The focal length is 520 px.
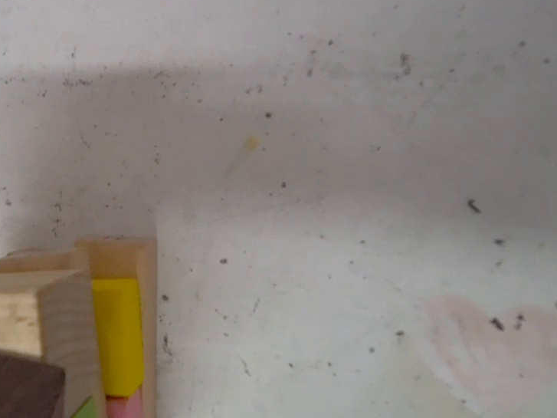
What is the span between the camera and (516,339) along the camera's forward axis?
0.552ft

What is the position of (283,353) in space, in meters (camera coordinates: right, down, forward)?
(-0.001, 0.043, 0.170)

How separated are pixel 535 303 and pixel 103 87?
139 mm

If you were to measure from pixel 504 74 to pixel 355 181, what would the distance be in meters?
0.04

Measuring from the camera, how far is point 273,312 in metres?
0.17

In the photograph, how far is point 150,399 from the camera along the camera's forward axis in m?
0.16

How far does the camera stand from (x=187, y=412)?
0.17m

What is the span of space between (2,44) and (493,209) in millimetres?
162

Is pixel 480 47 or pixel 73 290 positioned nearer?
pixel 73 290

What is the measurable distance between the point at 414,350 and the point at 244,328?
4.9 centimetres

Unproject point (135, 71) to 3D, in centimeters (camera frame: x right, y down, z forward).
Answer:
(-4.7, -4.2, 16.5)

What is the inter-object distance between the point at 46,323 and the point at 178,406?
0.271 feet

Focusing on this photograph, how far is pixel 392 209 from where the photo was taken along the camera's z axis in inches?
6.56

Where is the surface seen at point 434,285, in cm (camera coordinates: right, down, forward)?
(4.1, 2.1, 16.8)

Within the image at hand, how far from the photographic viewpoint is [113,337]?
0.14 m

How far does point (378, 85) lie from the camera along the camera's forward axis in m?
0.17

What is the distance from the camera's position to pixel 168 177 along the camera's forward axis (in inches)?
6.58

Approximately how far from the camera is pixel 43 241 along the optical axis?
0.555 ft

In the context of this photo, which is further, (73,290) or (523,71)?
(523,71)

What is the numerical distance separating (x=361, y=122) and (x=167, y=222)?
6.5 centimetres

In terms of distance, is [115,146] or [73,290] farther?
[115,146]
